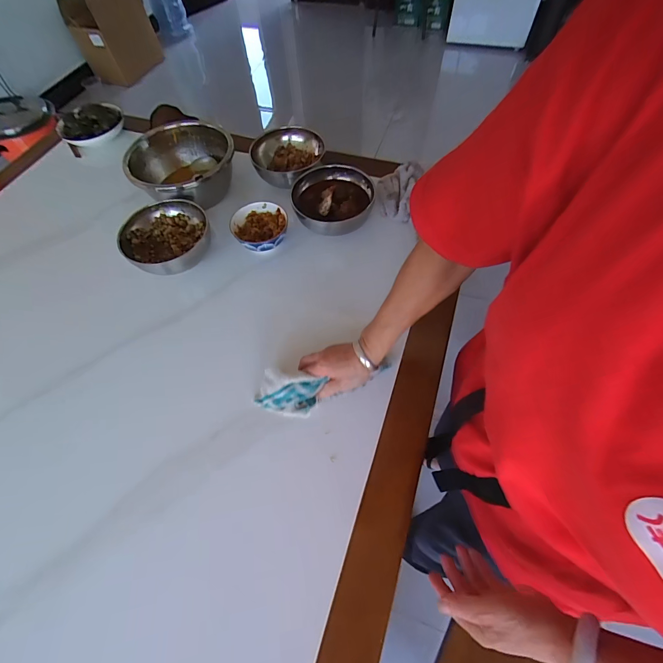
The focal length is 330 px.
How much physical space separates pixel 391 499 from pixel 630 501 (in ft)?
1.106

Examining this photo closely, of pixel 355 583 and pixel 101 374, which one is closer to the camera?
pixel 355 583

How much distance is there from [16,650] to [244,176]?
897mm

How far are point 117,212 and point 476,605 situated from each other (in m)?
0.953

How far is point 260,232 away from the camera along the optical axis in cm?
67.9

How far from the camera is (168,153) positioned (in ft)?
2.663

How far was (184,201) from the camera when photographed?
2.265 ft

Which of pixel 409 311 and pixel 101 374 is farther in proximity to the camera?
pixel 101 374

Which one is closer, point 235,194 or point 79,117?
point 235,194

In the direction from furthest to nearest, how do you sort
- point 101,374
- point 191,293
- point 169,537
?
point 191,293, point 101,374, point 169,537

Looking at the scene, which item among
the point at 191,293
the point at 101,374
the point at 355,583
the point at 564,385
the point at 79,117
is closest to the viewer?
the point at 564,385

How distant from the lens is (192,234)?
69.8 centimetres

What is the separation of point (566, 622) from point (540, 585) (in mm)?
79

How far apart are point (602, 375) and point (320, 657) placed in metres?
0.440

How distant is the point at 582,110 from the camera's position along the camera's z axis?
0.171 meters

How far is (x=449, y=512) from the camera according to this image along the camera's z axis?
0.766 m

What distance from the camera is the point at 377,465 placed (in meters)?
0.482

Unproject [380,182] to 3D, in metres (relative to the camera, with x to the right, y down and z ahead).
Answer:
(0.110, -0.338, 0.751)

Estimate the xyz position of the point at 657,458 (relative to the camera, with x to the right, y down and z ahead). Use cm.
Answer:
(15.1, 5.9, 15.3)

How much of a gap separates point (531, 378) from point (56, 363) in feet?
2.392

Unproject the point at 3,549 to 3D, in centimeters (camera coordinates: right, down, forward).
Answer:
(-46.5, 30.9, 47.0)

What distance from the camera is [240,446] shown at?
19.85 inches

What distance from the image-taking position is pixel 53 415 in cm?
56.0
